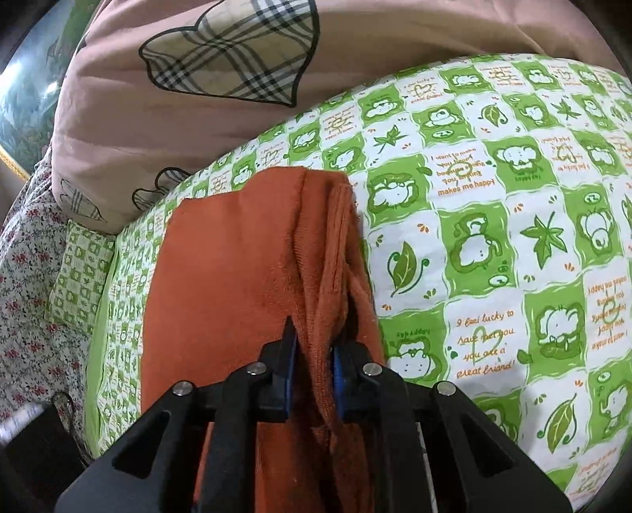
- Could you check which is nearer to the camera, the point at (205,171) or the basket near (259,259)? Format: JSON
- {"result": null}
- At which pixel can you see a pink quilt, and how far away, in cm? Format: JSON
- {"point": [190, 118], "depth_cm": 24}
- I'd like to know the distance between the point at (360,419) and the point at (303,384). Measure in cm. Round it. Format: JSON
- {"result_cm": 3}
